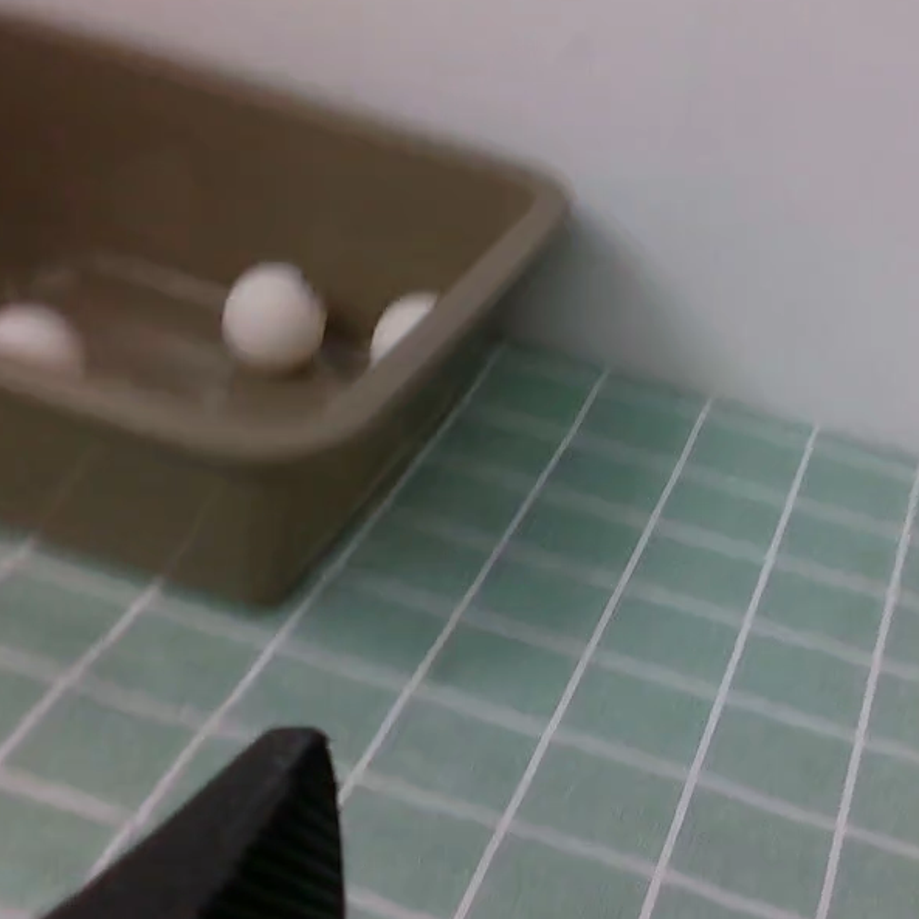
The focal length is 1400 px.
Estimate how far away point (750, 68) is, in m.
0.49
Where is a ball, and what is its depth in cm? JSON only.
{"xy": [276, 316], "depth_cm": 50.9}
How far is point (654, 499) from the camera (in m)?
0.45
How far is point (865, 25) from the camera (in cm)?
47.4
